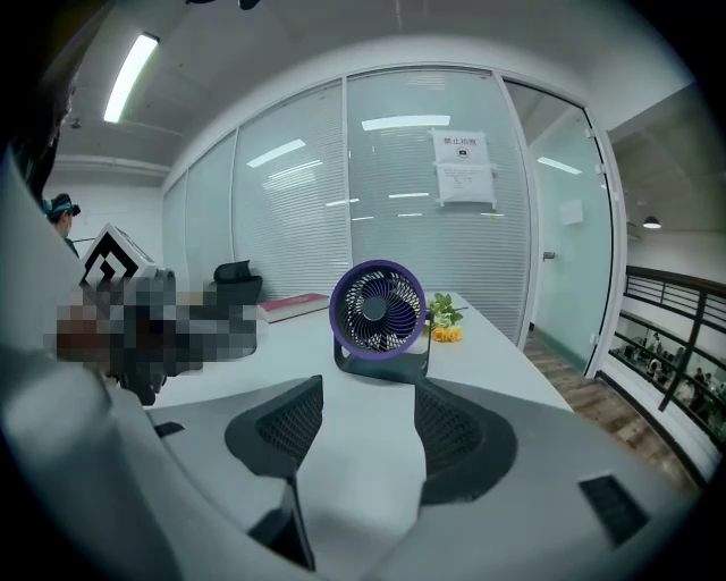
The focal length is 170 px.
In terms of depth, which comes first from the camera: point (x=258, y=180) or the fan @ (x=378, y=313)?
fan @ (x=378, y=313)

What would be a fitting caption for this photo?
A gripper faces a small purple-rimmed fan on a white office table.

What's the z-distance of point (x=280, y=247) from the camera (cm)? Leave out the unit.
116.0

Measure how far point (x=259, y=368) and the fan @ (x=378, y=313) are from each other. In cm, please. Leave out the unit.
27.9

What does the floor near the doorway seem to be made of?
Wood or wood-look planks

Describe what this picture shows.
A fisheye view from a gripper shows a white table with a small fan, yellow-orange flowers and a red book, in front of a glass-walled room with blinds.

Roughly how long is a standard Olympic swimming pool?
50 metres

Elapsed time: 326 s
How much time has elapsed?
The elapsed time is 326 seconds.

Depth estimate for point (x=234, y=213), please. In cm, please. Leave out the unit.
121.8

